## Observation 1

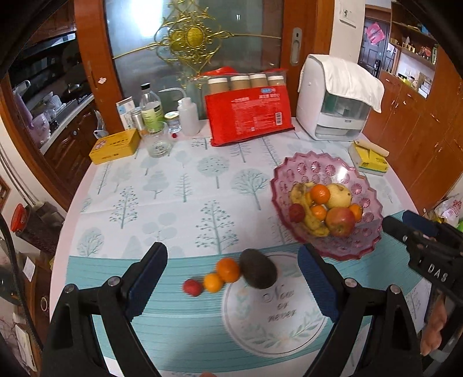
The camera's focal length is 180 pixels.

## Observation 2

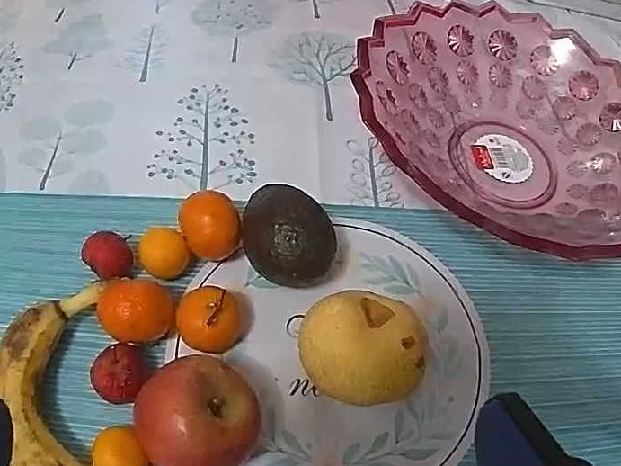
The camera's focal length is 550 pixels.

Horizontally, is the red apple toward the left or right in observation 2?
left
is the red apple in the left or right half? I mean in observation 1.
right
